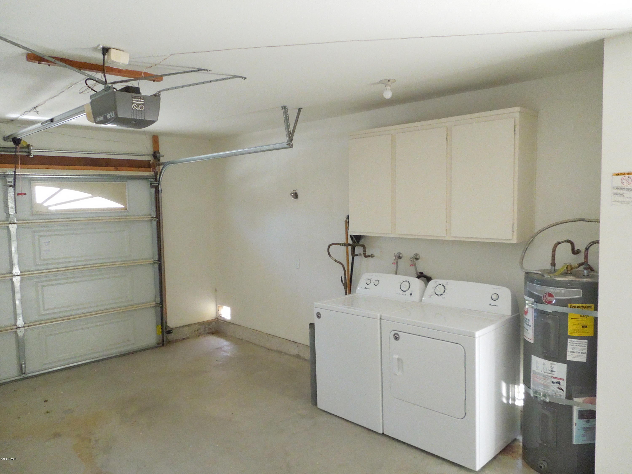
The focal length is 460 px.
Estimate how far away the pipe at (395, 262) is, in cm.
425.9
